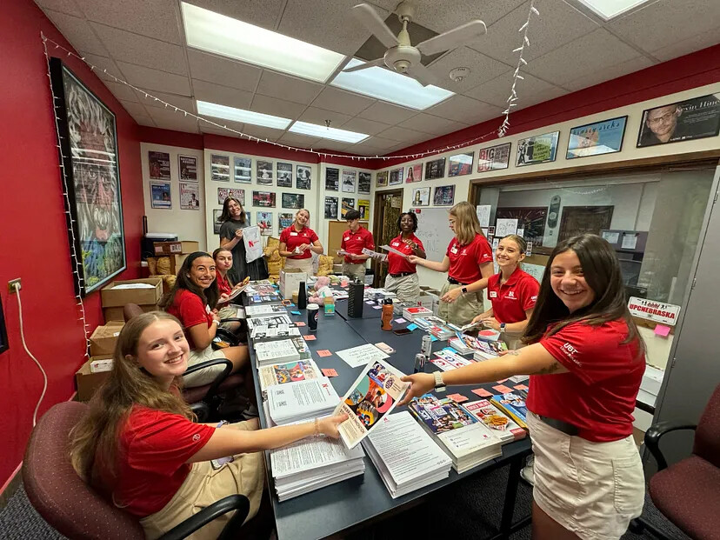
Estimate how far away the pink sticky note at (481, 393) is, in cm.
139.1
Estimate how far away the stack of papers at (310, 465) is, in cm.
91.2
